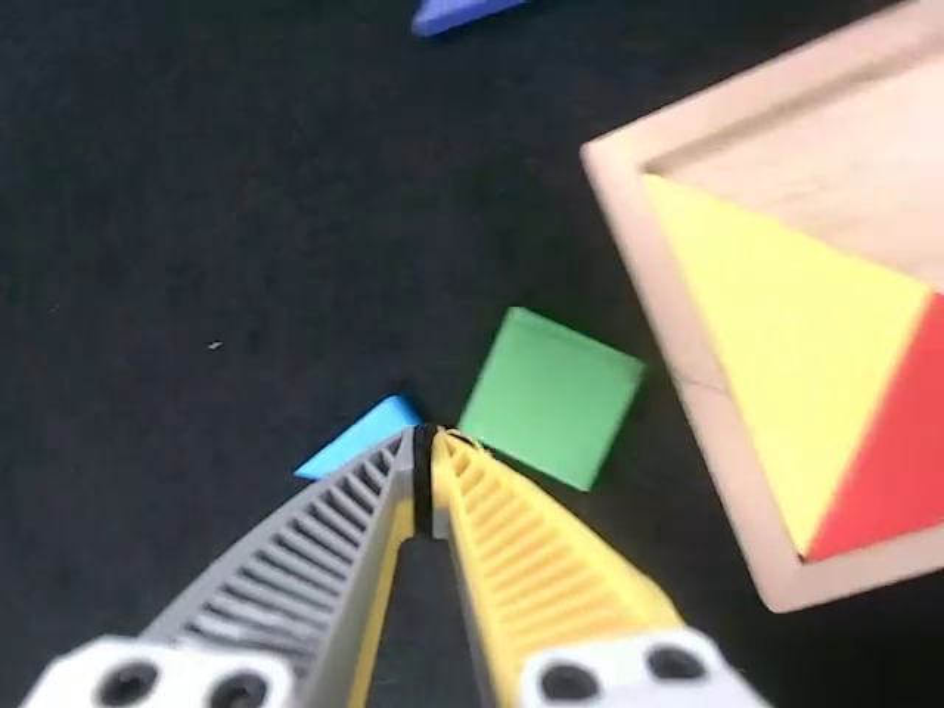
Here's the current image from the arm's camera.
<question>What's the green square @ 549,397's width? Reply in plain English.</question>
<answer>Edge to edge, the green square @ 549,397 spans 4 centimetres.</answer>
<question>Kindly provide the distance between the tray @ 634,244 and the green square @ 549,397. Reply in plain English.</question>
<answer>In the real scene, the tray @ 634,244 and the green square @ 549,397 are separated by 4 centimetres, point to point.</answer>
